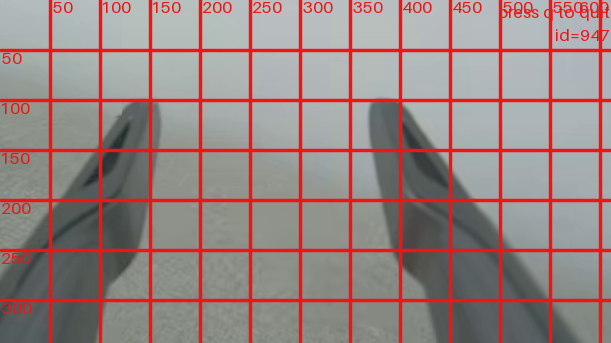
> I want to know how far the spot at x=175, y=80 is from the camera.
0.672 meters.
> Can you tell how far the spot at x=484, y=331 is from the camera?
0.071 meters.
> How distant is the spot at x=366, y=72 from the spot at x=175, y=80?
0.256 meters.
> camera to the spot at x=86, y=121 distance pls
0.495 meters.
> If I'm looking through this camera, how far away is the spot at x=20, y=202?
0.379 meters.
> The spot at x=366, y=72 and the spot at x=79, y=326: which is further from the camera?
The spot at x=366, y=72.
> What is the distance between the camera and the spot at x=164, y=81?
0.681 meters.
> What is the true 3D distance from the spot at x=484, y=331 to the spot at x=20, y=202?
0.383 meters.
